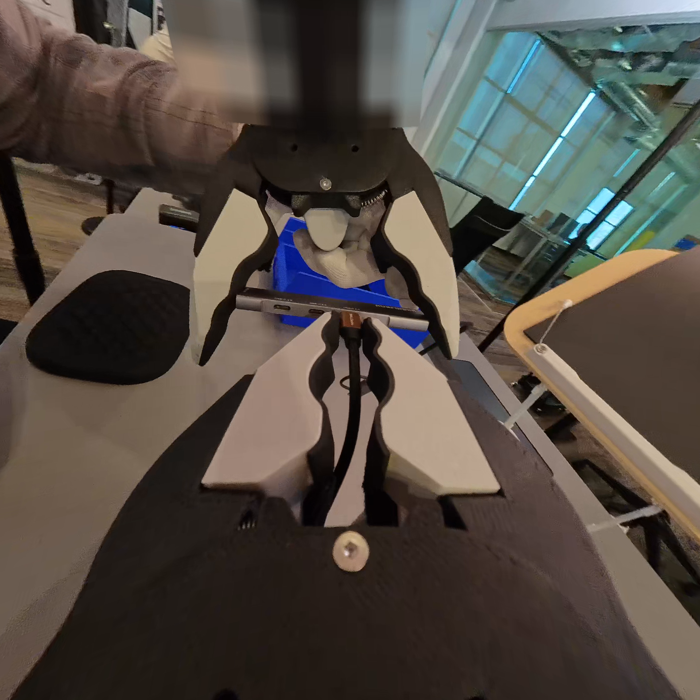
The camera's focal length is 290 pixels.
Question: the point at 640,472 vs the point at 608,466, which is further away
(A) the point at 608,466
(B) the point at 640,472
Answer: (A)

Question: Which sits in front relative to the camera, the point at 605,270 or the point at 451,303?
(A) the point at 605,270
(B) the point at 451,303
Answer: (B)

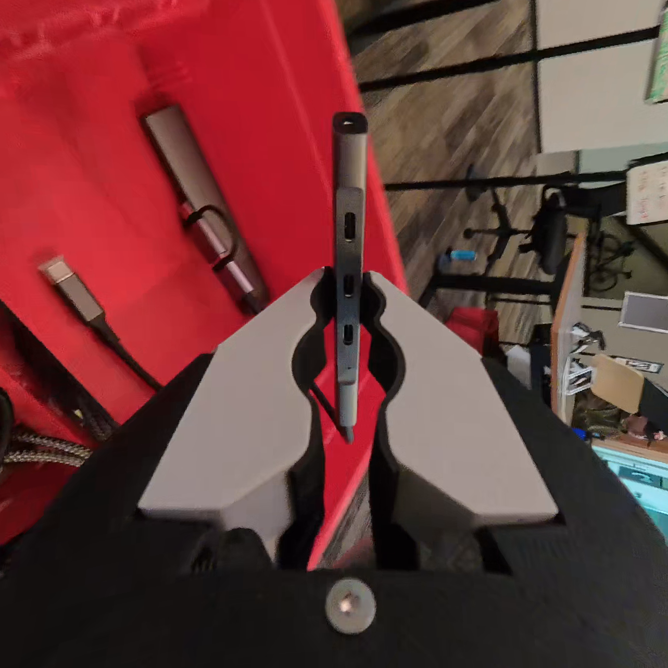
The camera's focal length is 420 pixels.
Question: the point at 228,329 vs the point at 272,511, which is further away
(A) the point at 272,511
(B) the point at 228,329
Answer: (B)

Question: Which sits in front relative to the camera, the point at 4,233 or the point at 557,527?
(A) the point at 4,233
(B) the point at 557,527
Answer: (B)

